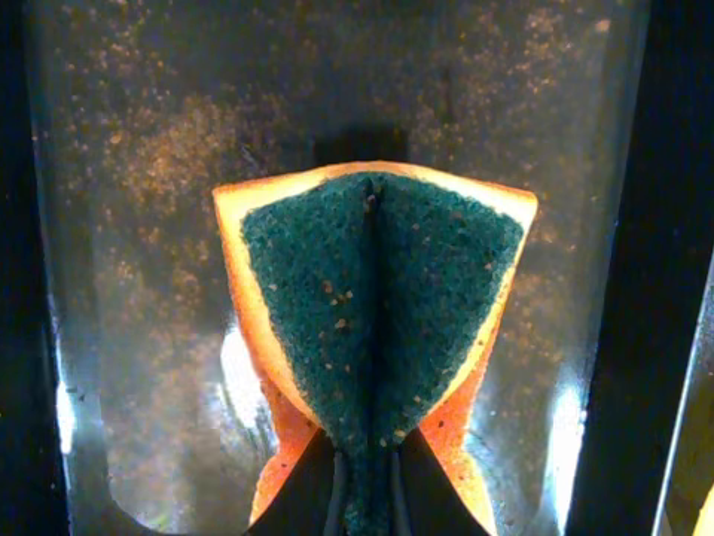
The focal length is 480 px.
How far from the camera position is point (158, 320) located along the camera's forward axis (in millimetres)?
155

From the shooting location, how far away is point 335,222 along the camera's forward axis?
0.08m

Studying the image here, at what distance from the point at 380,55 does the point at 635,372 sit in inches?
4.67

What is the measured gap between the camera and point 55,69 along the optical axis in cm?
13.9

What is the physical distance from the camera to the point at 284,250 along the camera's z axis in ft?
0.25

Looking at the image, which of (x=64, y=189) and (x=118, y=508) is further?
(x=118, y=508)

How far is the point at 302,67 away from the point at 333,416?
0.10m

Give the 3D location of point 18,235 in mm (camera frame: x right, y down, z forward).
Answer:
(-96, -9, 138)

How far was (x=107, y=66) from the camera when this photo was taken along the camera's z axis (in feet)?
0.46

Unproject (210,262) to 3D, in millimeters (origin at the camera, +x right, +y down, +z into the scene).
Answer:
(-46, -2, 151)

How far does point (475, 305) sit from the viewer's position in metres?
0.08

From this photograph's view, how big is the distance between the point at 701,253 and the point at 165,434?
16.8 centimetres

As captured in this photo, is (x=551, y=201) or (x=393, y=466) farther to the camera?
(x=551, y=201)

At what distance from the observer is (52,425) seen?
15.7 cm

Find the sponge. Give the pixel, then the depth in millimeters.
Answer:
(371,313), 79 millimeters

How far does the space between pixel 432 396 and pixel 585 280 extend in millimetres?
98

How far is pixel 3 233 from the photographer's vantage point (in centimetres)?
13.3

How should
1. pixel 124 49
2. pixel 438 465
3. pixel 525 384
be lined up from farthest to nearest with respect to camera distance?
1. pixel 525 384
2. pixel 124 49
3. pixel 438 465
